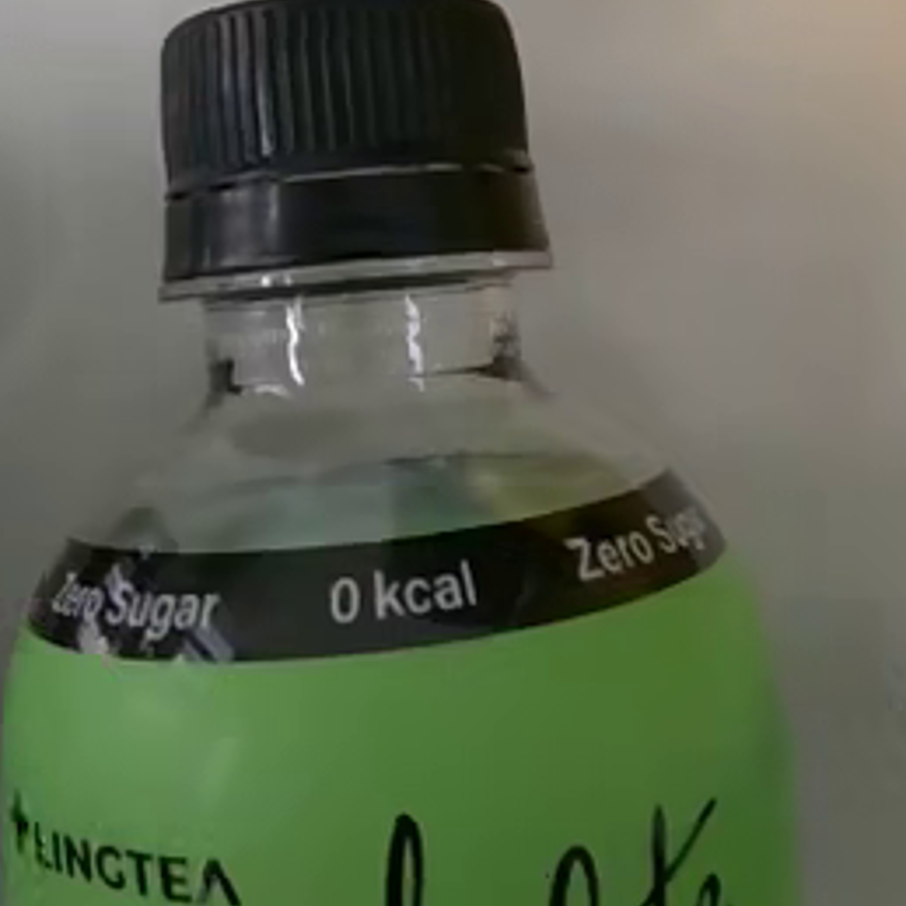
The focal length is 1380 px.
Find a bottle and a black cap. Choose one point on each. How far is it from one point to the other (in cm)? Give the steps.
Bottle: pixel (404, 858), depth ≈ 8.3 cm
Black cap: pixel (313, 127), depth ≈ 10.1 cm
Offset in the image plane ≈ 4.7 cm
Depth offset = 10.1 - 8.3 = 1.8 cm
Distance = √(offset in the image plane² + depth offset²) = √(4.7² + 1.8²) = 5.0 cm
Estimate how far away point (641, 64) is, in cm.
15.1
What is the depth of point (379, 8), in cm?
10.3
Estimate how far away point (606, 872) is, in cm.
8.6
